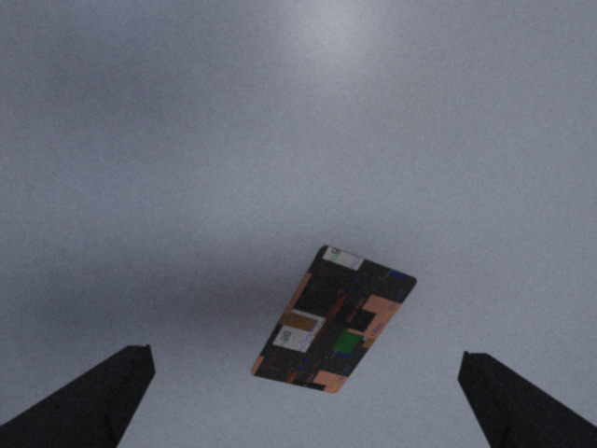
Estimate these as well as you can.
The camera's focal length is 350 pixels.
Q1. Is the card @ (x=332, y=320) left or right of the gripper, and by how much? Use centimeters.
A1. 1.3 right

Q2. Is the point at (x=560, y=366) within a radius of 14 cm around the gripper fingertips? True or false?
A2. false

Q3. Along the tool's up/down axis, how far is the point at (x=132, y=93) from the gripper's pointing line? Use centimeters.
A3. 7.5 up

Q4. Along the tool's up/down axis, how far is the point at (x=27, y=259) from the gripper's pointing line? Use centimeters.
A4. 1.3 up

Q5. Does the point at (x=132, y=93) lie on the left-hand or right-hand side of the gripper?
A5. left

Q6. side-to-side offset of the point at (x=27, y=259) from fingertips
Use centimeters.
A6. 11.2 left

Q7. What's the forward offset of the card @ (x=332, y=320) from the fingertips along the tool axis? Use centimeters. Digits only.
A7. 6.0

